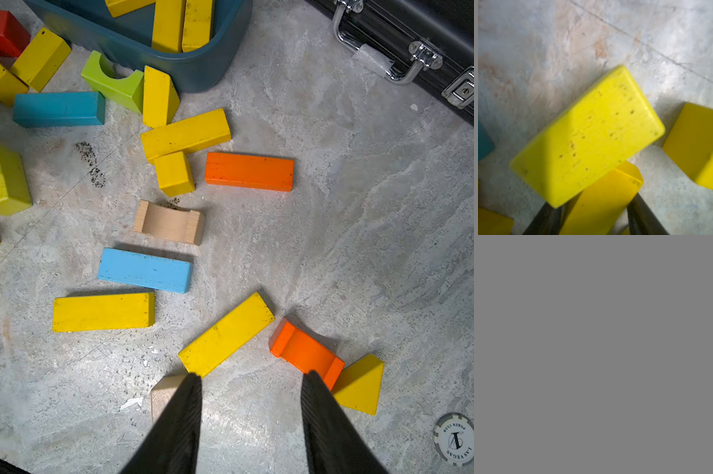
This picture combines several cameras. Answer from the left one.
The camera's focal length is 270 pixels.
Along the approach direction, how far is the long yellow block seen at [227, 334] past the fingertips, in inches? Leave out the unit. 4.8
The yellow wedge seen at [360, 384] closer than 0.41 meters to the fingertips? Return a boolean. true
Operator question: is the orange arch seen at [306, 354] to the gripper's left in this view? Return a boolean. false
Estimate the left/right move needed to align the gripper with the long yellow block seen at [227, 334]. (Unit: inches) left by 0.6
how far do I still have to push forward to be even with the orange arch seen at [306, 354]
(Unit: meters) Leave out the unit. 0.111
